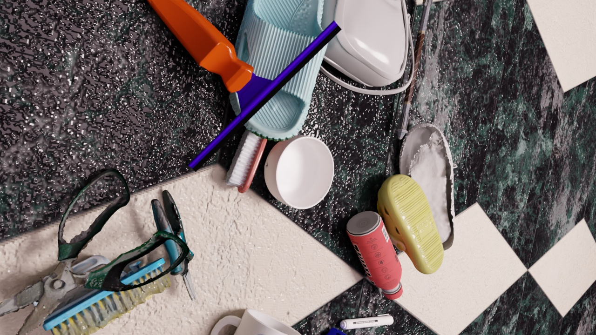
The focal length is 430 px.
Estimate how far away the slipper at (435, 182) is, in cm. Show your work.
Edge pixels: (404, 138), (454, 237)
Real span across the view ≈ 20.9 cm
Apparent span = sqrt((454 - 404)^2 + (237 - 138)^2) = 111 px
Distance from the camera = focal length * real span / apparent span = 430 * 20.9 / 111 = 81.0 cm
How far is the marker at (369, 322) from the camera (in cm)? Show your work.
Edge pixels: (340, 325), (393, 318)
Real span across the view ≈ 9.9 cm
Apparent span = sqrt((393 - 340)^2 + (325 - 318)^2) = 53 px
Distance from the camera = focal length * real span / apparent span = 430 * 9.9 / 53 = 80.3 cm
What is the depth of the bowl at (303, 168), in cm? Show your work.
Edge pixels: (298, 135), (299, 209)
Real span across the view ≈ 10.7 cm
Apparent span = sqrt((299 - 298)^2 + (209 - 135)^2) = 74 px
Distance from the camera = focal length * real span / apparent span = 430 * 10.7 / 74 = 62.2 cm
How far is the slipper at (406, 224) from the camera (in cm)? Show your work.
Edge pixels: (389, 177), (433, 272)
Real span across the view ≈ 18.9 cm
Apparent span = sqrt((433 - 389)^2 + (272 - 177)^2) = 105 px
Distance from the camera = focal length * real span / apparent span = 430 * 18.9 / 105 = 77.4 cm
